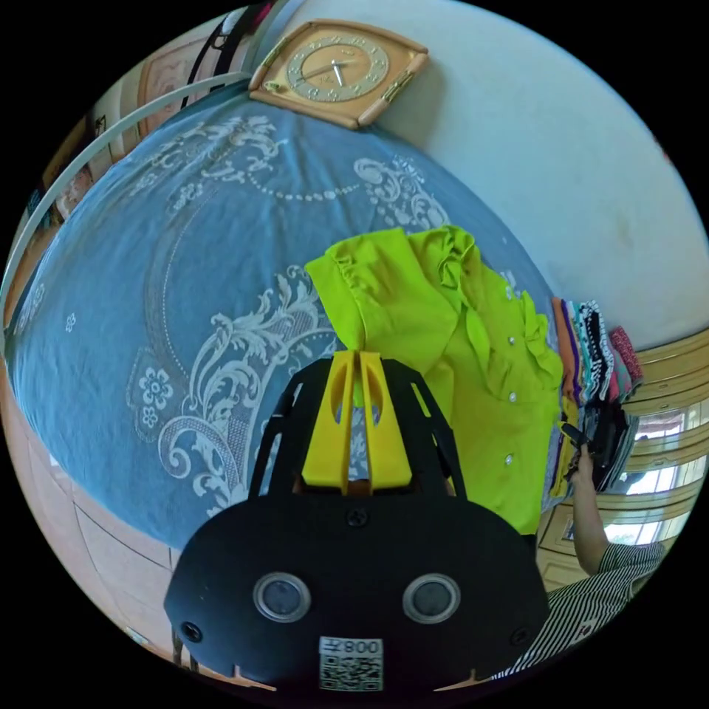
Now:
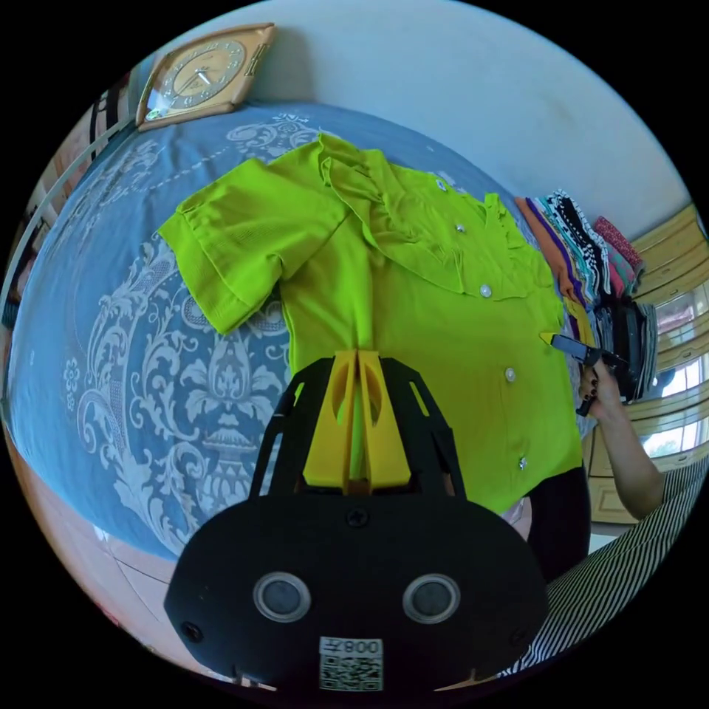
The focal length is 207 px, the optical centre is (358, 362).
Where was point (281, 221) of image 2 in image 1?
[416, 315]
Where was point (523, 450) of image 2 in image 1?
[501, 510]
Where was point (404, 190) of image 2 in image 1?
[486, 295]
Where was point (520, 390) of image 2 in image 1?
[510, 468]
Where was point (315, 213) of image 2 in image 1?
[436, 314]
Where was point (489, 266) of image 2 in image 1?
[520, 373]
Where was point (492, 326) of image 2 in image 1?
[508, 421]
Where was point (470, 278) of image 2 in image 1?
[506, 384]
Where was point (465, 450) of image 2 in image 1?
hidden
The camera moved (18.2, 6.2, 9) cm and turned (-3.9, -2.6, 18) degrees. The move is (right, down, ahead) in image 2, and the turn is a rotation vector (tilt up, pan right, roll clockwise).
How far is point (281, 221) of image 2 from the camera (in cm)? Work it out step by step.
In image 1: (416, 315)
Lens distortion: too large to triangulate
Estimated depth ≈ 23.0 cm
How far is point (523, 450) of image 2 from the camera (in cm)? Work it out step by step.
In image 1: (501, 510)
Lens distortion: too large to triangulate
Estimated depth ≈ 30.4 cm
